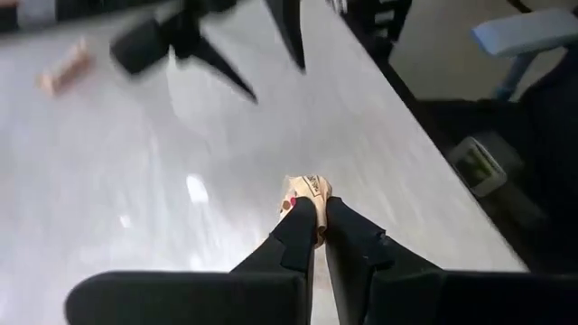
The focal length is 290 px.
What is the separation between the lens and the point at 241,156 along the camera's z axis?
30.9cm

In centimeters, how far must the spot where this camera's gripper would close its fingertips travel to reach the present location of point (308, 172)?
18.8

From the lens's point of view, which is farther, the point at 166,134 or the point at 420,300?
the point at 166,134

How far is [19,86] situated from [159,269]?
12.55 inches

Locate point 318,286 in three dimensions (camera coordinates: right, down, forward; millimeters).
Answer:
(22, 101, 243)

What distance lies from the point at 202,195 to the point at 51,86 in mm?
249

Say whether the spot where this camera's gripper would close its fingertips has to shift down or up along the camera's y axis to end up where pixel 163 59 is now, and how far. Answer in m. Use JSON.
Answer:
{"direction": "up", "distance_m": 0.095}

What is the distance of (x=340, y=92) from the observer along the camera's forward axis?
34.9cm

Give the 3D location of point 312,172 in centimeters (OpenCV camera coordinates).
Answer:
(2.1, 0.7, 29.7)

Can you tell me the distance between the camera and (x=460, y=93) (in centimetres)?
129.3

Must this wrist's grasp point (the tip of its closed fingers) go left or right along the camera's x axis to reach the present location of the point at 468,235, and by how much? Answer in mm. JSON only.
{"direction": "right", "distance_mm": 148}

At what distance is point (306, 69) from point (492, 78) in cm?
135.6

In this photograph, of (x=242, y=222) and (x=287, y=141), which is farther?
(x=287, y=141)

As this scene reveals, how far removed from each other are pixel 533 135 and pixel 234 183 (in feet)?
2.18

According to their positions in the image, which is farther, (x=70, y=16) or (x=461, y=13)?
(x=461, y=13)

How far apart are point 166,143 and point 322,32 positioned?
25.6cm

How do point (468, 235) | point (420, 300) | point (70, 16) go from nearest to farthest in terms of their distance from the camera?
point (420, 300) < point (468, 235) < point (70, 16)

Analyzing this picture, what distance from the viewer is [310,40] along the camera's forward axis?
0.40 metres

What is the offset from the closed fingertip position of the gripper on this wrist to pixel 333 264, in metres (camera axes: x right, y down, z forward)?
(0.002, 0.011, -0.023)

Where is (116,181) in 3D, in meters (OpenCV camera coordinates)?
(-0.179, 0.017, 0.298)

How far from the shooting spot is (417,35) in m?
1.51

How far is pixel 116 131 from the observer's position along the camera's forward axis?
33.0 cm

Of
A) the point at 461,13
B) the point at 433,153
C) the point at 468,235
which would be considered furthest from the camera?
the point at 461,13

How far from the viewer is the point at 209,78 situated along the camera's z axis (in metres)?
0.37

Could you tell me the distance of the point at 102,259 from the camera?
0.26 m

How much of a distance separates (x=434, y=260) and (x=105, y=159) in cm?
34.0

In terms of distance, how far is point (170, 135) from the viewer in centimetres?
32.5
